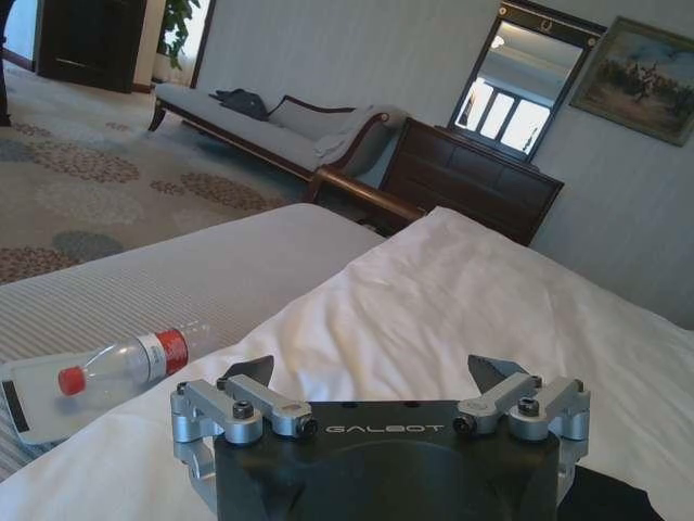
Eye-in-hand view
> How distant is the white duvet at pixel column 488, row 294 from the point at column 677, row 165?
2.78 metres.
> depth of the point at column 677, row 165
2.83 metres.
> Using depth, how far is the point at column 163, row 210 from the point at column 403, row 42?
2.19 metres.
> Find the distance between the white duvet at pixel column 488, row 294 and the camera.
0.92 metres.
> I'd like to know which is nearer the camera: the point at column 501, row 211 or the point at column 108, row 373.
The point at column 108, row 373.
